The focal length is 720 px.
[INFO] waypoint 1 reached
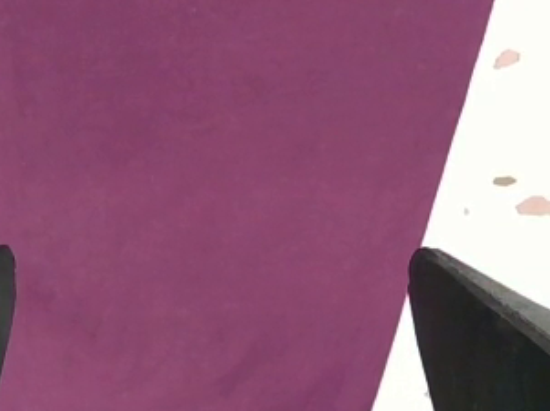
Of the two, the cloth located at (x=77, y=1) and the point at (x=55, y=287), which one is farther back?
point at (x=55, y=287)

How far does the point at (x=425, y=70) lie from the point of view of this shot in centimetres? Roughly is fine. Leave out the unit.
29

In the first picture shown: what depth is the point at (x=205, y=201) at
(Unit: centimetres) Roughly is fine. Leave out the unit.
32

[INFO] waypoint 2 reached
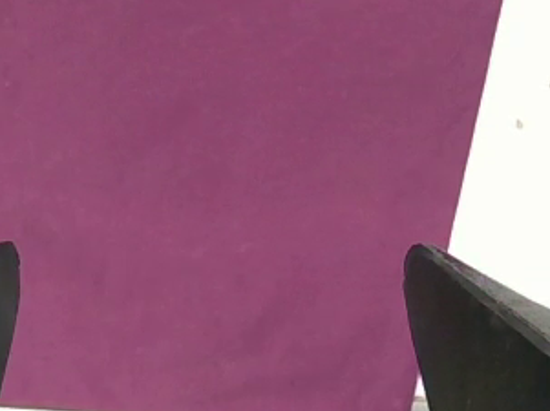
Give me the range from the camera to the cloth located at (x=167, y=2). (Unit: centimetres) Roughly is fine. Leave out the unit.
25

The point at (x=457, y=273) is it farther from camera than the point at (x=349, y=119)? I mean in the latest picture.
no

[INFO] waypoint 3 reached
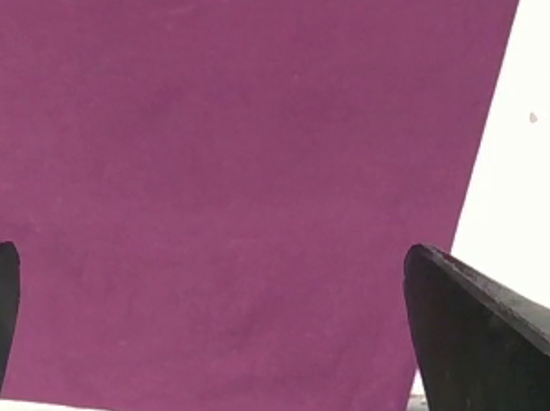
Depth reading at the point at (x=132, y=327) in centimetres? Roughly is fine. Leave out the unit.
32

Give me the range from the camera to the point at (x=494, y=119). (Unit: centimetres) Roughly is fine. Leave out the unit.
26

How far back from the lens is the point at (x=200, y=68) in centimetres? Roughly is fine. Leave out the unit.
24

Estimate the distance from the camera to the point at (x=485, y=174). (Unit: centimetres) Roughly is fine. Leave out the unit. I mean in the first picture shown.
32

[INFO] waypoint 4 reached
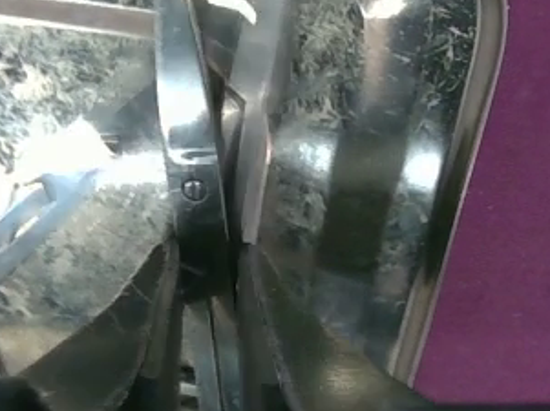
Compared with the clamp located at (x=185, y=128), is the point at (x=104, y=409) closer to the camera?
yes

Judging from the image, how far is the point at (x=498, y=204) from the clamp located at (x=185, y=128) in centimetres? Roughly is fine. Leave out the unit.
6

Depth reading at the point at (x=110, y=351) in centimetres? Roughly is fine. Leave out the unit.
9

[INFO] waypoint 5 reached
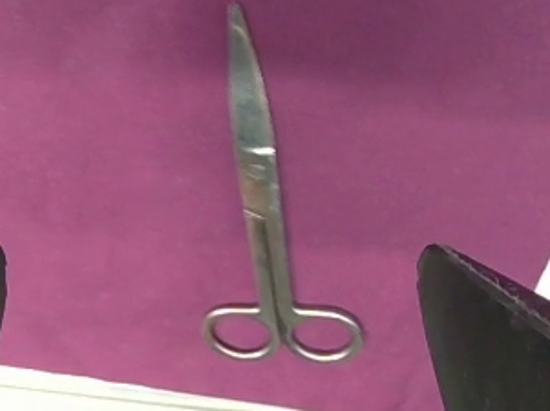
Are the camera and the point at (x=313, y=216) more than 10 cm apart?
yes

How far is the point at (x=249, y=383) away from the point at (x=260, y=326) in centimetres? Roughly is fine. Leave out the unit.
3

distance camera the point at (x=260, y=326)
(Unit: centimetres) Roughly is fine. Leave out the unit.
24

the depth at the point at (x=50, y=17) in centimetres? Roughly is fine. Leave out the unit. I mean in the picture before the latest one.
13

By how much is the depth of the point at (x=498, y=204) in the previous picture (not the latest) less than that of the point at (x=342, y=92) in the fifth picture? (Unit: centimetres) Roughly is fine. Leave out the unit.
3

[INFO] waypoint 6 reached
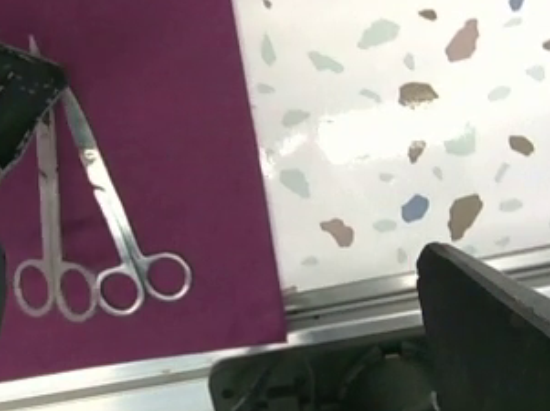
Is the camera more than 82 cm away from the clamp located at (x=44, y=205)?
no

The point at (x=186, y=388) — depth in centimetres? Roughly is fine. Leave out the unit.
41

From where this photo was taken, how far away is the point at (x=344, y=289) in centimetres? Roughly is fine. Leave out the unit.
39

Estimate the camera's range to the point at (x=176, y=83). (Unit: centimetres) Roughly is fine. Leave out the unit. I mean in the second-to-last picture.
18

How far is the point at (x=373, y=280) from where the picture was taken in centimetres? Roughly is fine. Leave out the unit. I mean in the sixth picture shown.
39

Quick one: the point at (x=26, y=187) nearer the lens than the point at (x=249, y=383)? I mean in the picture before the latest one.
yes

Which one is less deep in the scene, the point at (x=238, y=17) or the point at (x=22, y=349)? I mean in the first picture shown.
point at (x=238, y=17)

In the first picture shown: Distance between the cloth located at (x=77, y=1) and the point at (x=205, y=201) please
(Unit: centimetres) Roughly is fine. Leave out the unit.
10

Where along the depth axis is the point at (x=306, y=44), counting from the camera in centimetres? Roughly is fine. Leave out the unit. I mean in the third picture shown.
24

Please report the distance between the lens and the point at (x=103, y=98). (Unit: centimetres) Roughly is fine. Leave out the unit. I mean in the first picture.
29

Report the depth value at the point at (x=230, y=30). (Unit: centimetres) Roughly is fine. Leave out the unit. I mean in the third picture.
24

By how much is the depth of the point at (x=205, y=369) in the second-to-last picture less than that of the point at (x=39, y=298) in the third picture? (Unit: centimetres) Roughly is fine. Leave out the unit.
5

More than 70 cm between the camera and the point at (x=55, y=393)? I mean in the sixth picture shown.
no

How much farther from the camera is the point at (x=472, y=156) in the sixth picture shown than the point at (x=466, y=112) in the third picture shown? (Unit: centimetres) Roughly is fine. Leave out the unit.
12

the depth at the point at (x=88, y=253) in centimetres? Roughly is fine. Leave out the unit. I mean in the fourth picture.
15

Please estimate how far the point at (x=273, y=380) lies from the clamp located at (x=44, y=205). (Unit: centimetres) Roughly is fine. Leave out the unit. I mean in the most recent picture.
16

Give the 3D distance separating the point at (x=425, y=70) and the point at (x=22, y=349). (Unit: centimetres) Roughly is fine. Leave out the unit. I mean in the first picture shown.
24

